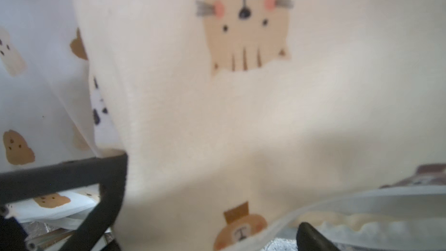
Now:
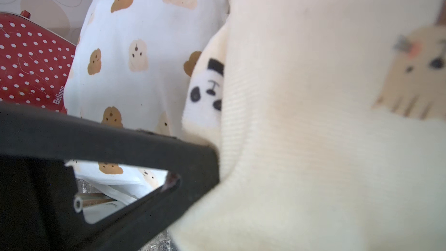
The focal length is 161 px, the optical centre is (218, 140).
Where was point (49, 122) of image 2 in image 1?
moved
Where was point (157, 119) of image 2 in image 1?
[70, 129]
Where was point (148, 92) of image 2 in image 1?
[43, 98]
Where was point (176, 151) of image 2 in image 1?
moved
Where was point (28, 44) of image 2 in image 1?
out of view
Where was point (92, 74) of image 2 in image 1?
out of view
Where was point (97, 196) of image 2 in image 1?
[55, 234]
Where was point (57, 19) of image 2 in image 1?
out of view
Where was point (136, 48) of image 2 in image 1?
[0, 41]
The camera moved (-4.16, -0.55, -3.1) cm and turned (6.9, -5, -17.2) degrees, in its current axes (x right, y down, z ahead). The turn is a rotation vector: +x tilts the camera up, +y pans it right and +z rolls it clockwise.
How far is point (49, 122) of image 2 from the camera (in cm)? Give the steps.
In image 1: it moved, so can't triangulate
Estimated depth ≈ 4.1 cm
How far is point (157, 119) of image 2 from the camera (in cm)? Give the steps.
In image 1: (70, 129)
Lens distortion: small
Without the rotation = (70, 129) rotated by (-6.9, 5, 17.2) degrees = (102, 111)
Disparity in x = 102 − 157 = -55 px
Pixels from centre = 102 − 218 = -116 px
Depth = (focal length × move right − pixels from centre × move ahead) / disparity = (161 × (-4.16) − (-116) × (-3.1)) / (-55) = (-669.76 − 359.6) / (-55) = -1029.36 / (-55) = 18.7 cm
